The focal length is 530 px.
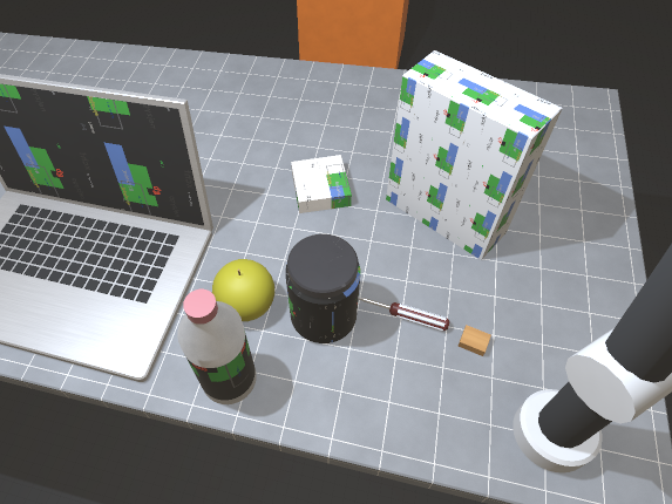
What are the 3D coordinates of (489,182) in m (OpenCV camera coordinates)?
(0.173, -0.079, 0.626)

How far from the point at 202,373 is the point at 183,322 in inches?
2.47

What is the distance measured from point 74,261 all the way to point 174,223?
14.6cm

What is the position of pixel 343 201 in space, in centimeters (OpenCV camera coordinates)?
(0.9, -7.3, 76.4)

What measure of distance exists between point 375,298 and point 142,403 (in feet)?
1.025

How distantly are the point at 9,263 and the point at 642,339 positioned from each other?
729 millimetres

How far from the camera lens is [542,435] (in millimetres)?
565

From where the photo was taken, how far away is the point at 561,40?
2.232m

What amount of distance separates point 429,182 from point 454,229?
0.243ft

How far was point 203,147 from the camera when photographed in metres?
0.847

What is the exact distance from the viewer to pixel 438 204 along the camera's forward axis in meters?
0.712

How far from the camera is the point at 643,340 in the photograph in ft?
1.284

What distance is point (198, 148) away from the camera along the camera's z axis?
0.845 m

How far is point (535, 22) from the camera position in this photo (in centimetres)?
230.4

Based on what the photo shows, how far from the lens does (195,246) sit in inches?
28.31

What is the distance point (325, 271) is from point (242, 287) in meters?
0.112

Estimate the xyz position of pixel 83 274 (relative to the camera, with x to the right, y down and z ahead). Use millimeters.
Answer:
(-340, 31, 689)

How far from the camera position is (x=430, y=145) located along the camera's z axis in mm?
651
